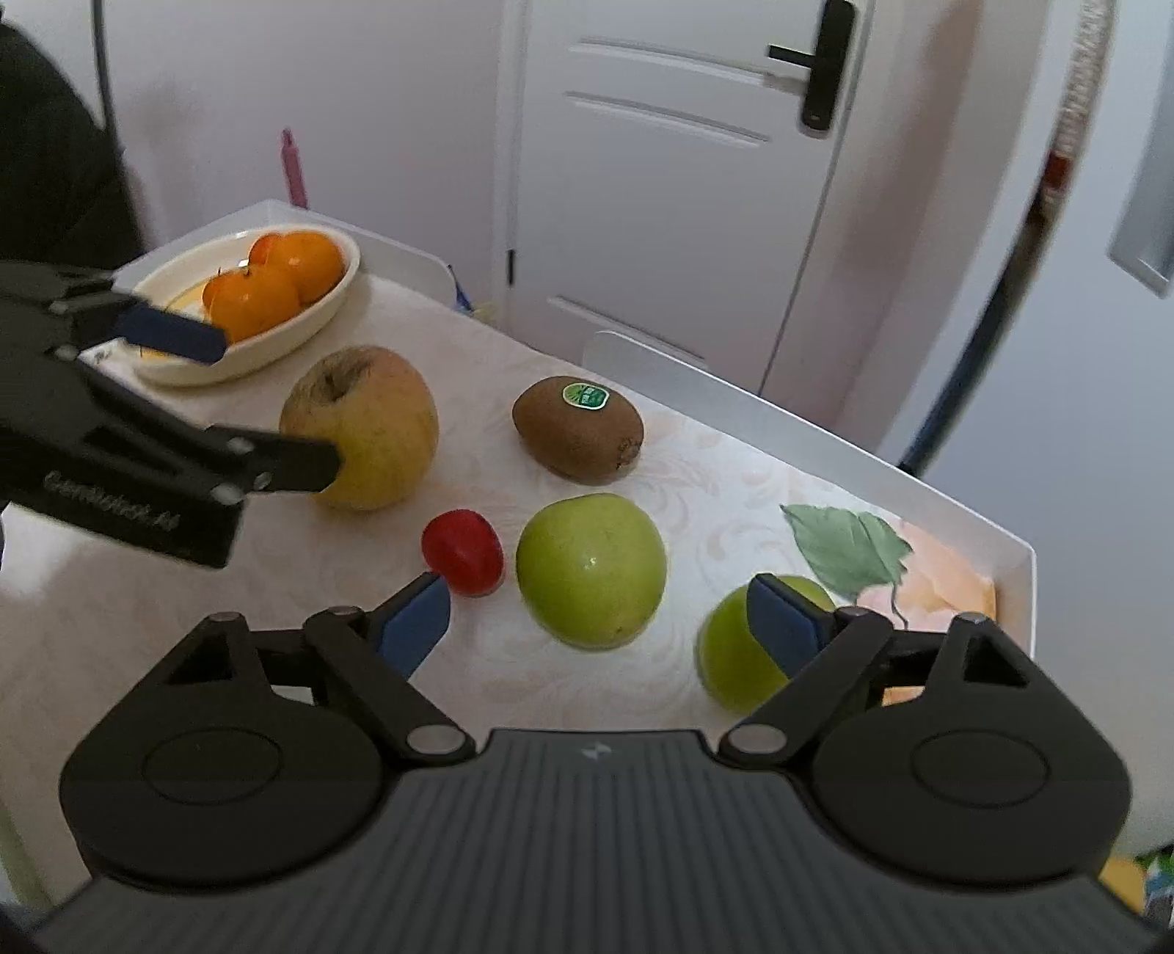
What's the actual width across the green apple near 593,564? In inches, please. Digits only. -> 2.1
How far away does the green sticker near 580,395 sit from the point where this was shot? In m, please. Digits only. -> 0.250
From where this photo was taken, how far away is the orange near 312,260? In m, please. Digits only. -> 0.320
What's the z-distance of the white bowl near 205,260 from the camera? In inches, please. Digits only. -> 13.9
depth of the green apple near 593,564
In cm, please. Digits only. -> 17.9
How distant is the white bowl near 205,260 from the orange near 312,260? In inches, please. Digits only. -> 5.6
